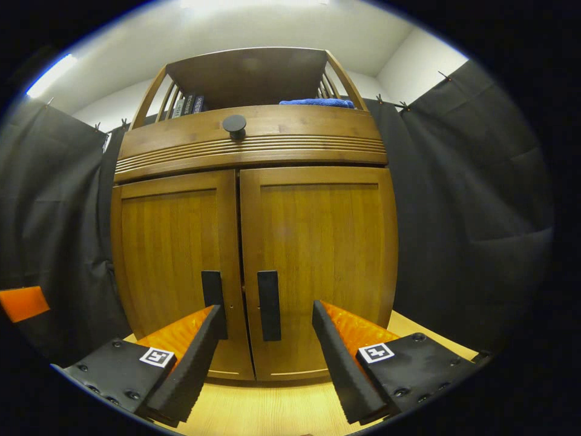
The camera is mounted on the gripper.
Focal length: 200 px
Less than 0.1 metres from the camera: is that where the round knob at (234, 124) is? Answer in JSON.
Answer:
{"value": false}
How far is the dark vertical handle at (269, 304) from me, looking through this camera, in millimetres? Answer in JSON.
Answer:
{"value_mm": 261}
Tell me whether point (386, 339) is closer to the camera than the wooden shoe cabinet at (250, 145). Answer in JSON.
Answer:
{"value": true}
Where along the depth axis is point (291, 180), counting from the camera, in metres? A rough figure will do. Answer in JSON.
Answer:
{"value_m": 0.31}
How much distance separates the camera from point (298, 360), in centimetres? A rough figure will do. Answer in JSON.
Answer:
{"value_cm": 28}
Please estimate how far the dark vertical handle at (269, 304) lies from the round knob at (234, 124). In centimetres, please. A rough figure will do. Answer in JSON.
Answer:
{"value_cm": 33}
